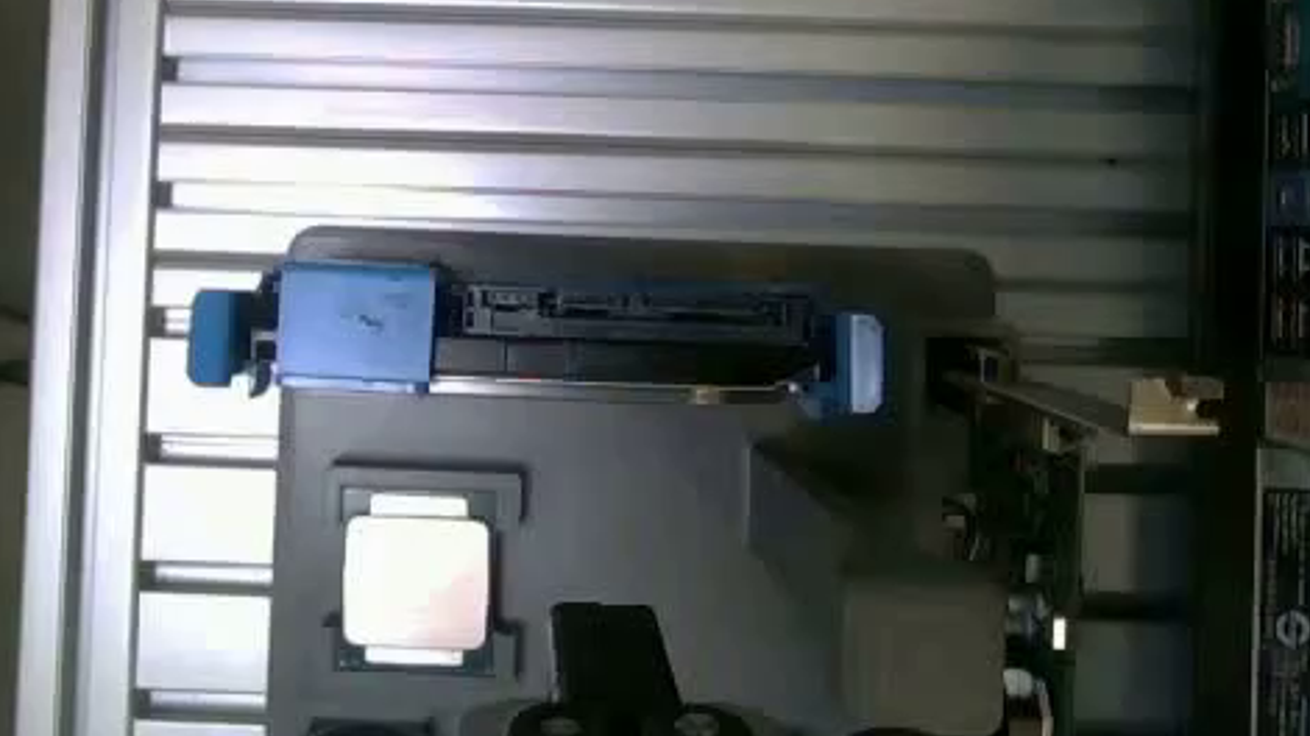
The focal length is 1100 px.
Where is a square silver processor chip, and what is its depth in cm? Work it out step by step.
Location: (416, 567)
Opposite edges: (343, 580), (488, 587)
Size in the image = √((488 − 343)² + (587 − 580)²) = 145 px
Physical size ≈ 4.2 cm
Distance from the camera = focal length × physical size ÷ size in the image = 1100 × 4.2 ÷ 145 = 31.9 cm
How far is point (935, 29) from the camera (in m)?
0.35
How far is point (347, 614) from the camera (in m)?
0.32
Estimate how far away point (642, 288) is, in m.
0.19
